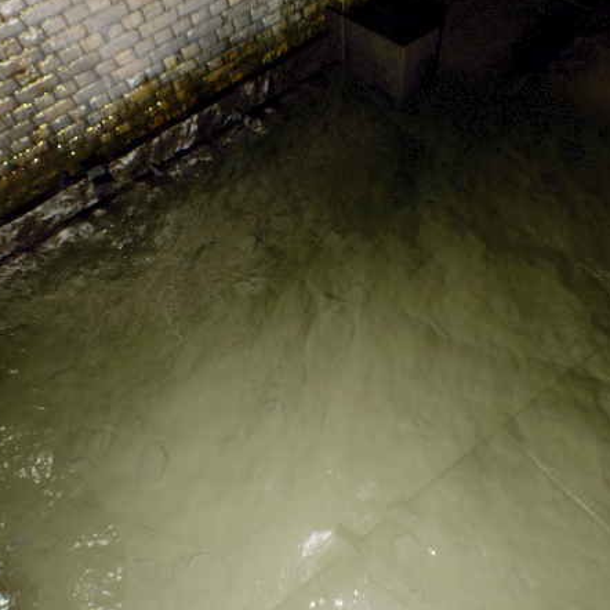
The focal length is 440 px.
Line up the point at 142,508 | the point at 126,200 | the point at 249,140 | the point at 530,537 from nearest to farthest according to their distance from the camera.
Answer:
the point at 530,537
the point at 142,508
the point at 126,200
the point at 249,140

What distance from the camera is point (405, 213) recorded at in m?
3.51

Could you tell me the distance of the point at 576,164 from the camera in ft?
10.7

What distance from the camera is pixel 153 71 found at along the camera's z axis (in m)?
3.08

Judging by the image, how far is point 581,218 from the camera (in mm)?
3205

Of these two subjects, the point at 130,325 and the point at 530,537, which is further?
the point at 130,325

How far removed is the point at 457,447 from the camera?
106 inches

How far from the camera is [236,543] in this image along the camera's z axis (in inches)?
102

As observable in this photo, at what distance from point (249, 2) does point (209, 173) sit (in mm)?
1299

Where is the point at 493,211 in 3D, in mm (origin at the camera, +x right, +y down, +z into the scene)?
(1413, -720, 3470)

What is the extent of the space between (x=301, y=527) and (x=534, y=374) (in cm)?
167

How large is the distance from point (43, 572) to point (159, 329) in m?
1.55

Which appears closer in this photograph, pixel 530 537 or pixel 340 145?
pixel 530 537

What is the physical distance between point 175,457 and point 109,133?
2.43m

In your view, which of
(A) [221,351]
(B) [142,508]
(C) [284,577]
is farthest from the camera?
(A) [221,351]

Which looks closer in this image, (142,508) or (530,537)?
(530,537)

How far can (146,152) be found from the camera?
3.40m

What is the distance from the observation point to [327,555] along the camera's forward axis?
8.25 ft

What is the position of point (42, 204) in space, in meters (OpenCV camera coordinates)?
(-2.02, -0.77, 3.17)

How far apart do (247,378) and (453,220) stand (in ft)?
6.46

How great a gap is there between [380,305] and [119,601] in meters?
2.37

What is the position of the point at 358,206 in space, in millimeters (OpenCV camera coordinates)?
(405, -787, 3498)

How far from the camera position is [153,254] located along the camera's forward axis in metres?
3.41
